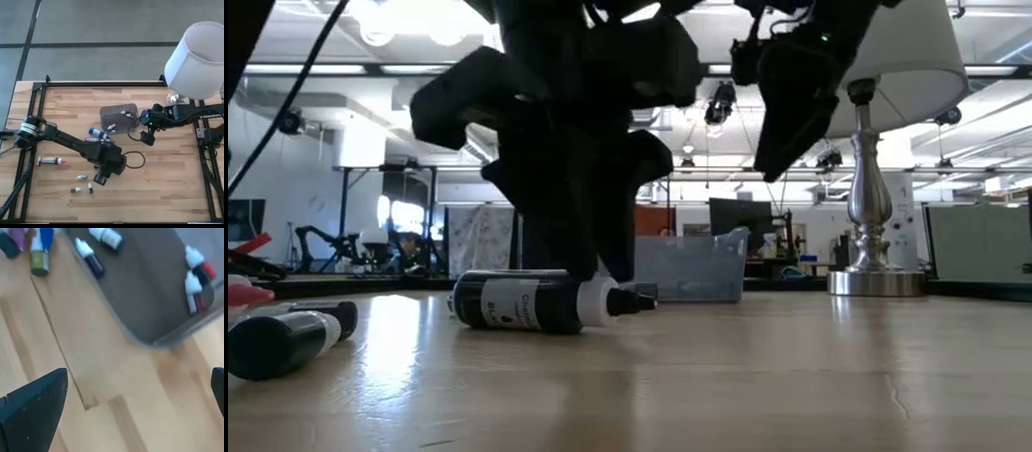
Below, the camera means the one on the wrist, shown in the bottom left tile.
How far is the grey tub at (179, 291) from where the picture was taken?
Approximately 25.7 centimetres.

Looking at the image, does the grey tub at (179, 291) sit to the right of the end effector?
Yes.

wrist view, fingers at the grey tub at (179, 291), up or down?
Up.

